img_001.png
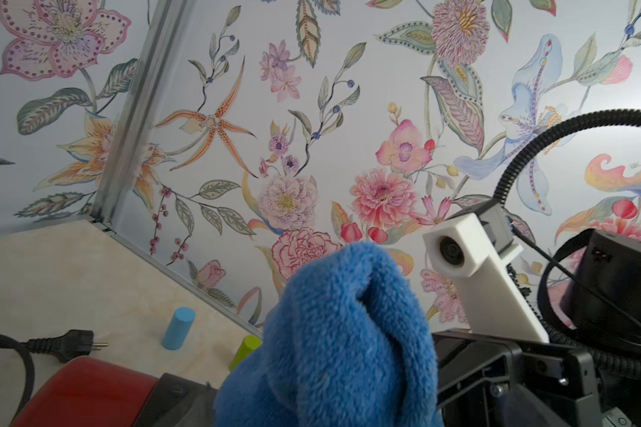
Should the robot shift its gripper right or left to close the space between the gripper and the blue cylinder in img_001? left
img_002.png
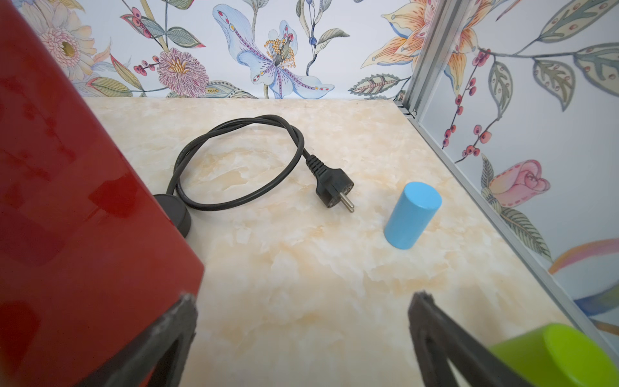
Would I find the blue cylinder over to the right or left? right
